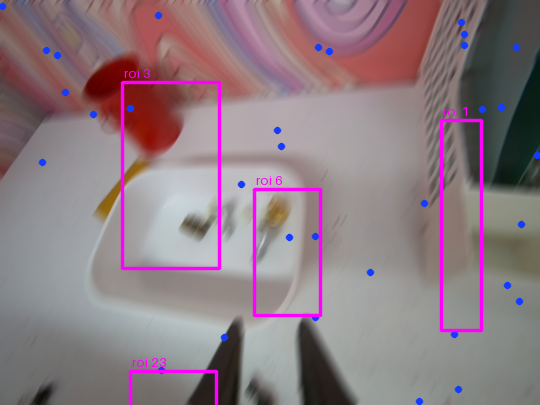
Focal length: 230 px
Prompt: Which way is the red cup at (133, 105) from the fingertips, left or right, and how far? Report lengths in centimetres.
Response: Estimate: 21.4 cm left.

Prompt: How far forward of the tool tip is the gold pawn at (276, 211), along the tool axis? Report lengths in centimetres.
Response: Around 19.8 cm to go.

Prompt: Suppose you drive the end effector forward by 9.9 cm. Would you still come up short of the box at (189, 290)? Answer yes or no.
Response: yes

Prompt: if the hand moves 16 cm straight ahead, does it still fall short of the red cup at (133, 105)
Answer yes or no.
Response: yes

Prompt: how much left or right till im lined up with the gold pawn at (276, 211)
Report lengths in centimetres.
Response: 0.5 cm right to line up with the gold pawn at (276, 211).

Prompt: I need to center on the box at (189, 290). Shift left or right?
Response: From what I can see, left.

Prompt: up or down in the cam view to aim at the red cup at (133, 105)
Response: It's up.

